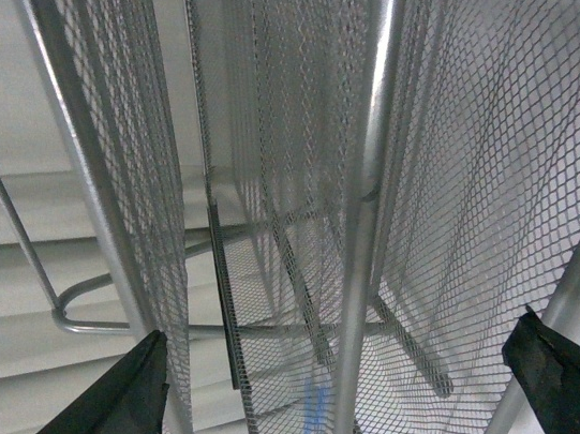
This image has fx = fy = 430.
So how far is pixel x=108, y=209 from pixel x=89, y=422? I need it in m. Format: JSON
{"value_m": 0.04}
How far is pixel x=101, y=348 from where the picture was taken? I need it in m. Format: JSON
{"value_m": 0.52}
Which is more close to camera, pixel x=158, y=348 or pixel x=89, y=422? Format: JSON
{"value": "pixel x=89, y=422"}
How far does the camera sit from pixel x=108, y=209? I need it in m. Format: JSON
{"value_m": 0.09}
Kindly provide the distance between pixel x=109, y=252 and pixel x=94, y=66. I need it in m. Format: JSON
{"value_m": 0.04}
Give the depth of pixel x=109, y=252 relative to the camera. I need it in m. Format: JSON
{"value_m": 0.09}
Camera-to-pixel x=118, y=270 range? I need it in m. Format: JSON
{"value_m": 0.10}
